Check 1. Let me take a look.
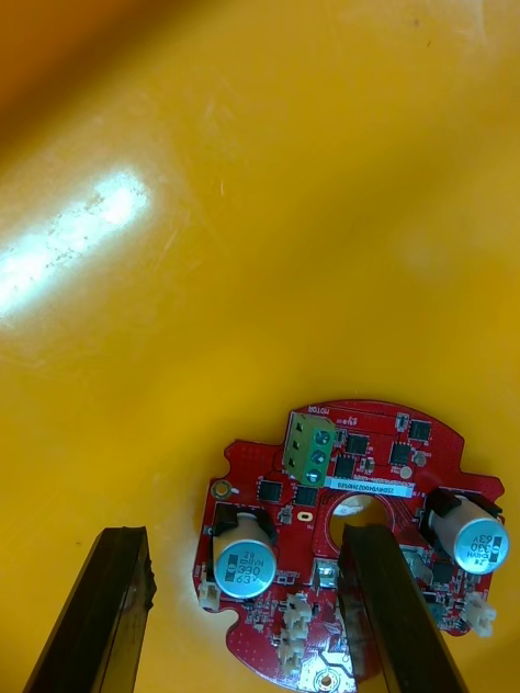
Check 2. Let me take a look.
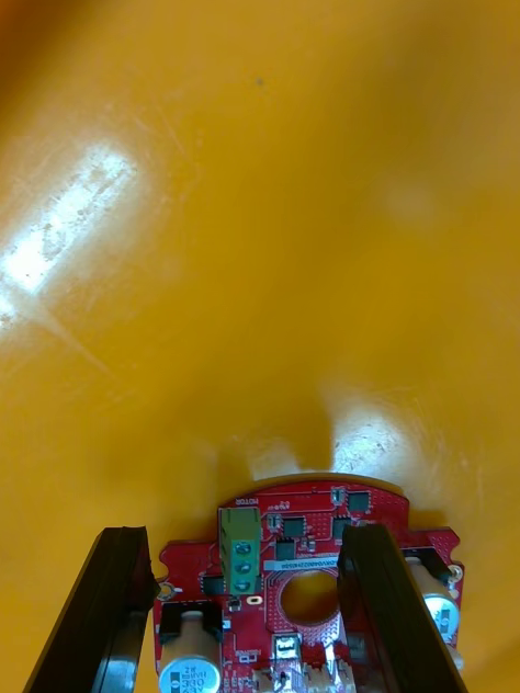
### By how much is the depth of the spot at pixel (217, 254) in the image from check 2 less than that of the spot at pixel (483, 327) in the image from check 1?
1.1 inches

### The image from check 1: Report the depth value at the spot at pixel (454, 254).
approximately 4.7 inches

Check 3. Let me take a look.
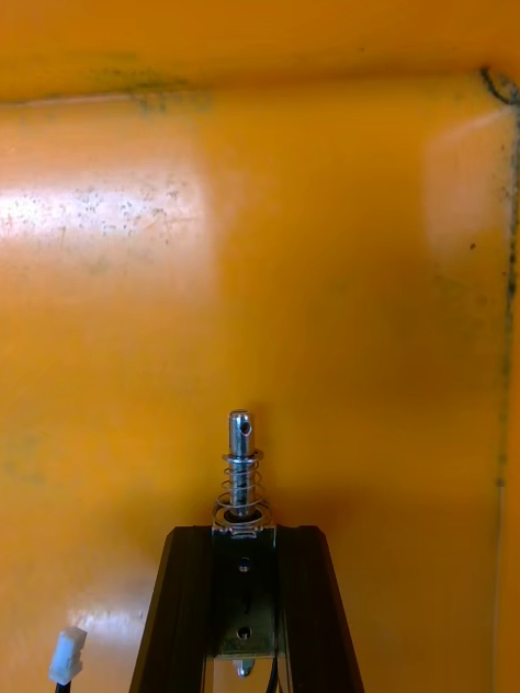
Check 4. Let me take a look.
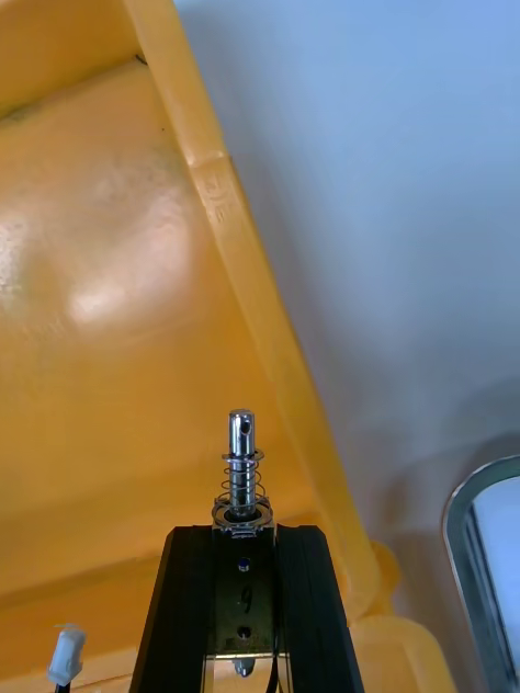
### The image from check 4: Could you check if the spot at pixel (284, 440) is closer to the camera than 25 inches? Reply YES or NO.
YES

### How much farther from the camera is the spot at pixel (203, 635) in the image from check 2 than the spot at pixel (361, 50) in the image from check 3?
1.3 inches

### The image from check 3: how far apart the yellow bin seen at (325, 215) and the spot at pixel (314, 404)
approximately 1.7 inches

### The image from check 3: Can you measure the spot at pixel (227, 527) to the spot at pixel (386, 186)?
approximately 3.3 inches

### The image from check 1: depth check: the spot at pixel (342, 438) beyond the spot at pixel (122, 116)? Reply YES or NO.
YES

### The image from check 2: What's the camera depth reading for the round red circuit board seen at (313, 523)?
approximately 4.8 inches

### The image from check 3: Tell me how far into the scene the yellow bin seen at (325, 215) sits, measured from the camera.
approximately 3.8 inches

